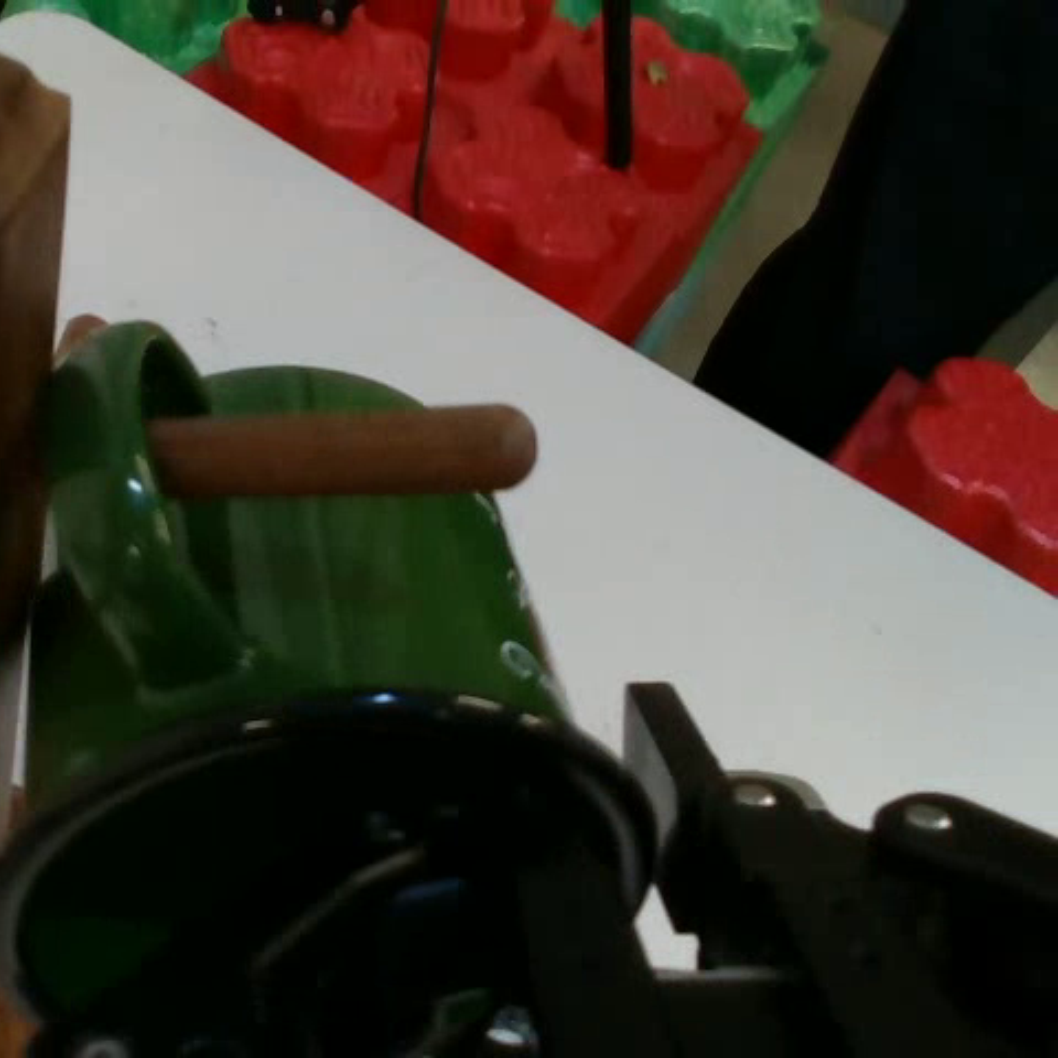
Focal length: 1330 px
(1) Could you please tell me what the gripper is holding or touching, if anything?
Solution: The gripper has its jaws at the rim of a green mug.
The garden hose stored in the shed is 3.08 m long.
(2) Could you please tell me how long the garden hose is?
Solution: The garden hose is 3.08 m long.
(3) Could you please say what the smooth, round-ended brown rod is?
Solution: It is a wooden peg.
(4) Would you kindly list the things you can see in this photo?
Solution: I can see a green mug with a dark rim, a wooden stand with pegs, a white tabletop, bumpy red and green objects in the background, and a black gripper.
